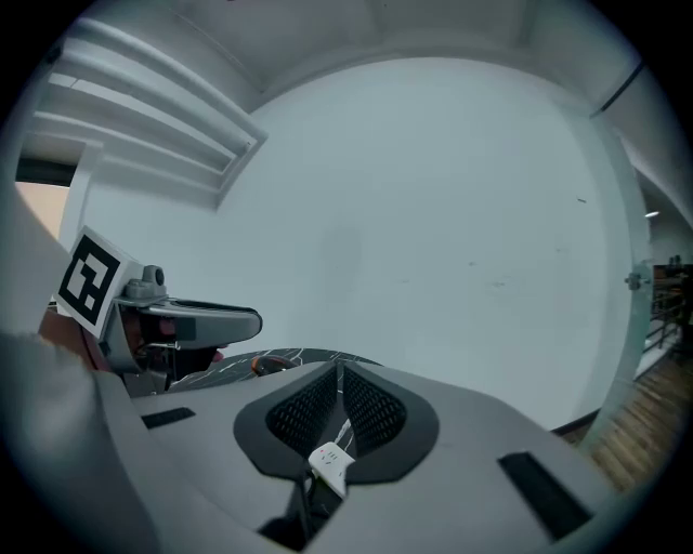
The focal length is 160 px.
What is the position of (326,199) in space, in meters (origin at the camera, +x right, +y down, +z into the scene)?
(-0.086, -0.359, 0.687)

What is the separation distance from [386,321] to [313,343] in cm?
33.8

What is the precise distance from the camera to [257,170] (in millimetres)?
803

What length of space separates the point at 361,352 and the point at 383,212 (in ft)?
1.90

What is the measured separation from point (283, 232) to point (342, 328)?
0.54 m

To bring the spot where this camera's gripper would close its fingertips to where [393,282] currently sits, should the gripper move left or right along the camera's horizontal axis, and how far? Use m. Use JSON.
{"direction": "right", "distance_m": 0.192}

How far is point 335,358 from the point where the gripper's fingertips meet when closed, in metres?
0.54

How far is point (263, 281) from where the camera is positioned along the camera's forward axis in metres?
0.79

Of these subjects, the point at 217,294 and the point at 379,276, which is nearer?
the point at 379,276

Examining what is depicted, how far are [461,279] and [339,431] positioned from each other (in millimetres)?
607

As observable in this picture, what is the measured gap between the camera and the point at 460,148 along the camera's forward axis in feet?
1.64

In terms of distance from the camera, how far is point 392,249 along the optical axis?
2.008 feet

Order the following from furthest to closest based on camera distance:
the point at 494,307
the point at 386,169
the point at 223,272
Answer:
the point at 223,272, the point at 386,169, the point at 494,307

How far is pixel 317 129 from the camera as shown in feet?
2.25

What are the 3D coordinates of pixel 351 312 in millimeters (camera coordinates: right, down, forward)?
(24, 135, 660)

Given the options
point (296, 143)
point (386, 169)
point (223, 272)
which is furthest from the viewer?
point (223, 272)

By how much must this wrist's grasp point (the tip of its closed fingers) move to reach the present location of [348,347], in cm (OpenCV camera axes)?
(1.8, 23.6, 55.1)

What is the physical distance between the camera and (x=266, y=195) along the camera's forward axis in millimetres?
781

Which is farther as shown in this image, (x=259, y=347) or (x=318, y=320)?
(x=259, y=347)

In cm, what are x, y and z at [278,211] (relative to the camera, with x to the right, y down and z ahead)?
(-33.9, -34.5, 75.9)

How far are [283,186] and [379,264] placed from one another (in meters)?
0.64

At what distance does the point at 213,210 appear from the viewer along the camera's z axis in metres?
0.91

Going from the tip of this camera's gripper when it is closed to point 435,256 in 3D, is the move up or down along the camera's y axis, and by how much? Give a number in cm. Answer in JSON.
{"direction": "up", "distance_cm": 13.7}

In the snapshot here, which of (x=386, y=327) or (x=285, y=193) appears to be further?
(x=285, y=193)

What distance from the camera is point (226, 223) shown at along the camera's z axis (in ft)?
2.88

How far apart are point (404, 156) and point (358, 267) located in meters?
0.53

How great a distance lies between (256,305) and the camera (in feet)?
2.64
